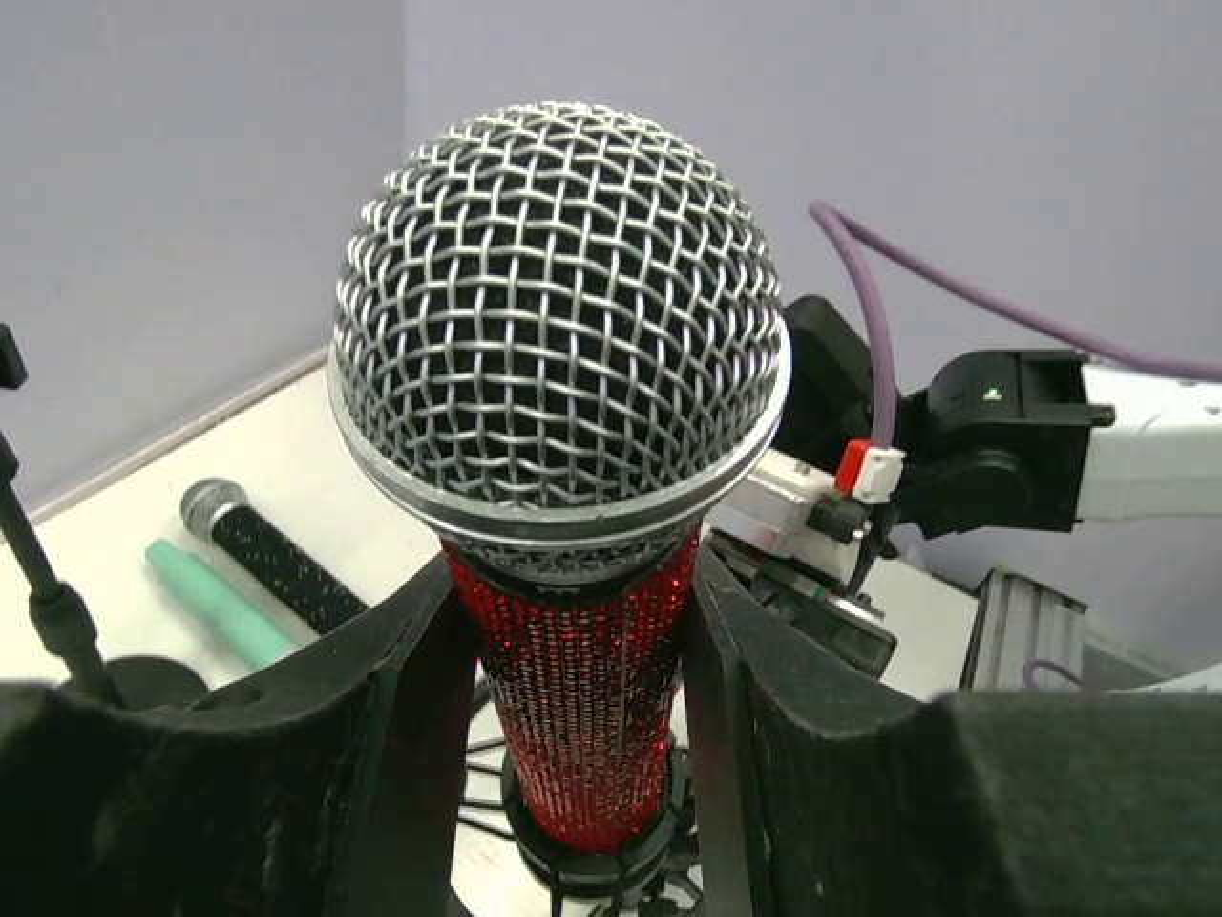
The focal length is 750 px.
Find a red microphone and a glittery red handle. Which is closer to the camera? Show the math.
Red microphone: at (558, 367), depth: about 6.8 cm
Glittery red handle: at (579, 673), depth: about 11.1 cm
Compare the depths: 6.8 < 11.1
Closer to the camera: red microphone
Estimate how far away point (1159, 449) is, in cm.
29.5
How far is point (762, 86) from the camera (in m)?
0.61
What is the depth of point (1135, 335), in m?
0.57
